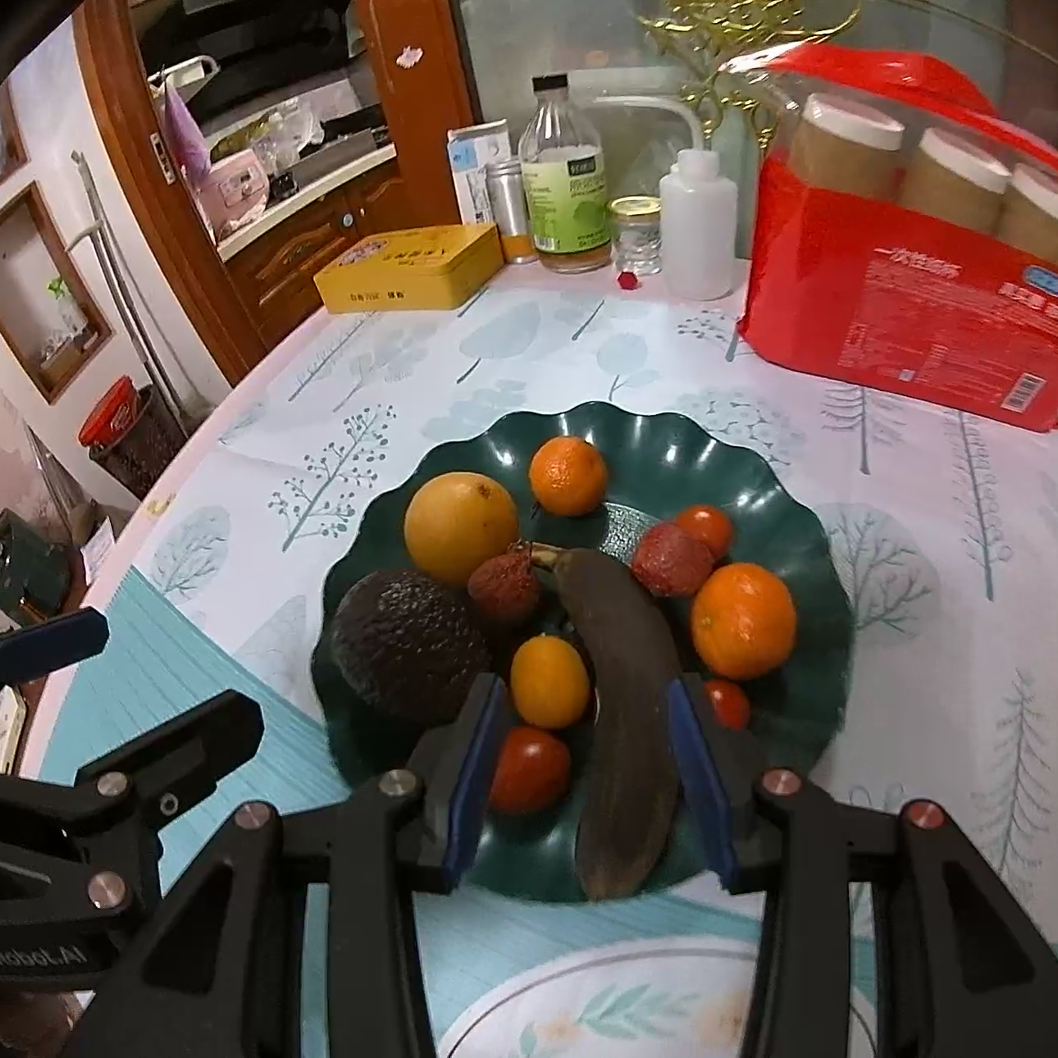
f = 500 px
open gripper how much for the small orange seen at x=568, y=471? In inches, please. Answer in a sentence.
A grasp on the small orange seen at x=568, y=471 requires a jaw opening of about 1.5 inches.
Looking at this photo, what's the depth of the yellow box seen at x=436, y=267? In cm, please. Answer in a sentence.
The distance from the camera to the yellow box seen at x=436, y=267 is 36.3 centimeters.
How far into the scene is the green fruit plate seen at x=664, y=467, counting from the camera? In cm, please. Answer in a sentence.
The range from the camera to the green fruit plate seen at x=664, y=467 is 25.4 centimeters.
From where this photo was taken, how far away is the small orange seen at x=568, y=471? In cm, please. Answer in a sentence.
From the viewpoint of this photo, the small orange seen at x=568, y=471 is 23.3 centimeters away.
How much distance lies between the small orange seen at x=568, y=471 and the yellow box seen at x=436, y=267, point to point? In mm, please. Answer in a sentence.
From the small orange seen at x=568, y=471 to the yellow box seen at x=436, y=267 it is 272 millimeters.
